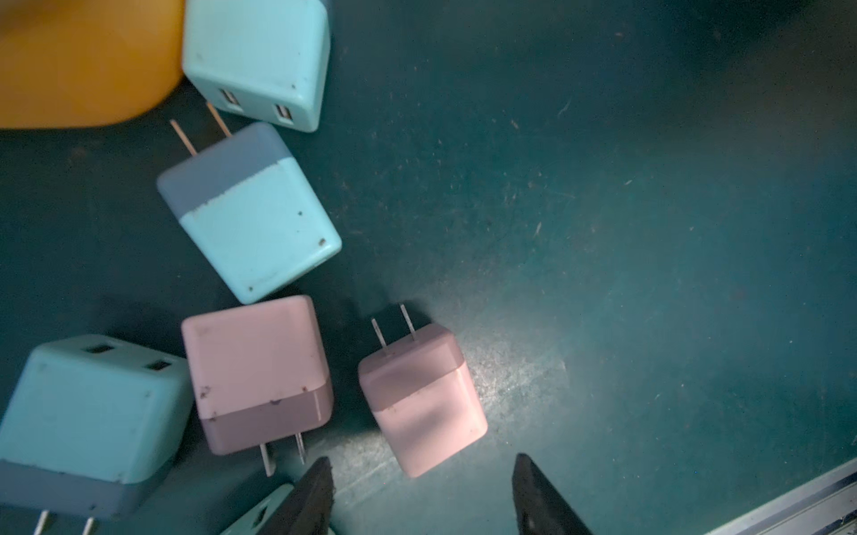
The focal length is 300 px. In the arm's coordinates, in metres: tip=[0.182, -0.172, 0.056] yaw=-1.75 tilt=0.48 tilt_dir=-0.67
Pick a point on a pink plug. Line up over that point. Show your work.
Pink plug: at (421, 397)
Where the gripper would land: (411, 426)
Gap right in the image ~ 0.003 m
Gap up in the image ~ 0.010 m
Image right, in the arm's axes = (cos(yaw), sin(yaw)) = (cos(-1.75), sin(-1.75)) = (-0.178, -0.984)
Image up, in the arm's axes = (-sin(yaw), cos(yaw)) = (0.984, -0.178)
Move = gap right * image right + gap up * image up = 0.003 * (-0.178, -0.984) + 0.010 * (0.984, -0.178) = (0.009, -0.005) m
Target = tip + move = (0.182, -0.172) + (0.009, -0.005) = (0.191, -0.177) m
Length of the move = sqrt(0.009**2 + (-0.005)**2) = 0.010 m
Lined up before moving (within 0.02 m)? 0.010 < 0.02, so yes
